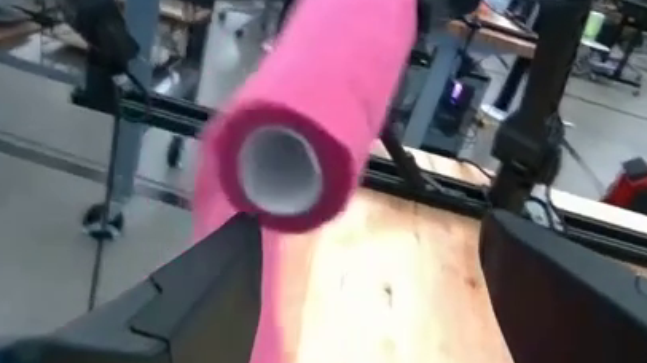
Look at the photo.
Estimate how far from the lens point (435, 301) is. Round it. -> 22 inches or so.
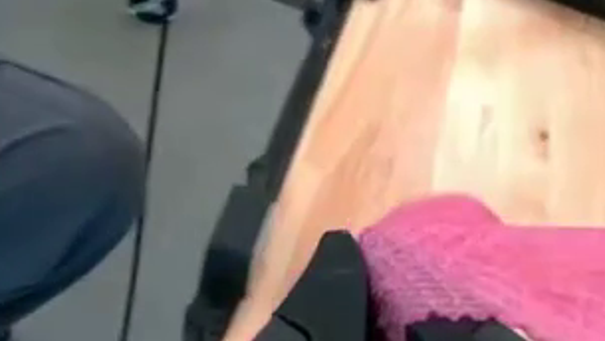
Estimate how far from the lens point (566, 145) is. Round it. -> 20 inches or so.
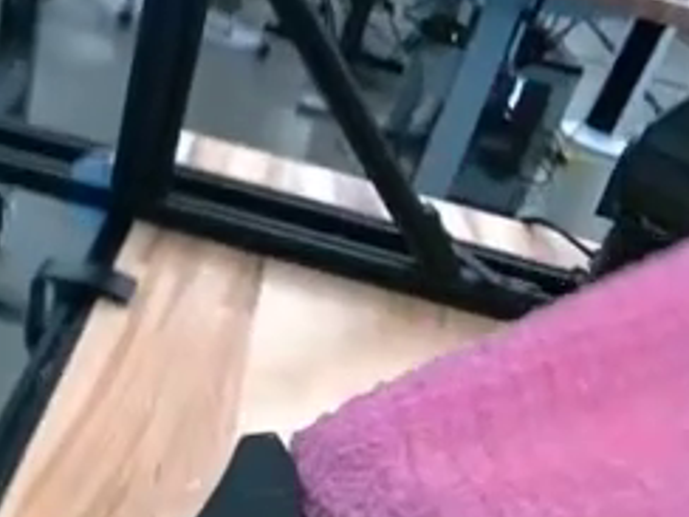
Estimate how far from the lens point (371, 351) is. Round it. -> 23 inches or so.
